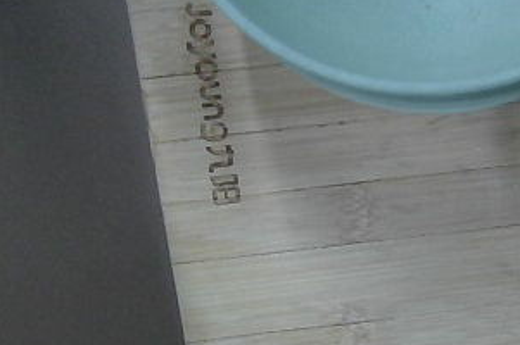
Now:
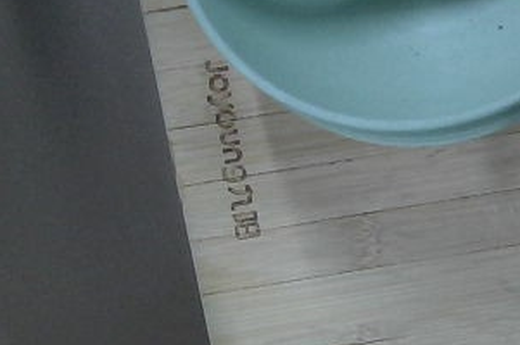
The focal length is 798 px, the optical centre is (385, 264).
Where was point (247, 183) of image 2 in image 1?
[228, 143]
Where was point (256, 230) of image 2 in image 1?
[236, 195]
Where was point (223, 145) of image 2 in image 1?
[203, 99]
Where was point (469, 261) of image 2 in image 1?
[466, 240]
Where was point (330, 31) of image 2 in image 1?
out of view
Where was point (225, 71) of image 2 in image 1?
[208, 16]
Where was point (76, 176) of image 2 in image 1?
[37, 126]
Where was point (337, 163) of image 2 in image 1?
[328, 125]
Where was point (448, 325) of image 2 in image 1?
[440, 308]
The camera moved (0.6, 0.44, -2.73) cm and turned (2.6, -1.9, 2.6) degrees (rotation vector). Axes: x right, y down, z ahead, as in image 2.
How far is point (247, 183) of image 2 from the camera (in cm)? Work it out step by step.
Same point in image 1: (228, 143)
Lens distortion: small
With the camera's turn undone = (228, 143) rotated by (-2.6, 1.9, -2.6) degrees = (252, 187)
Parallax in x = 252 - 247 = 5 px, too small to triangulate
Depth ≈ 31.9 cm
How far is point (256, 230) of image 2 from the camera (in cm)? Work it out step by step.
Same point in image 1: (236, 195)
Lens distortion: small
With the camera's turn undone = (236, 195) rotated by (-2.6, 1.9, -2.6) degrees = (261, 238)
Parallax in y = 238 - 230 = 8 px, too small to triangulate
Depth ≈ 32.2 cm
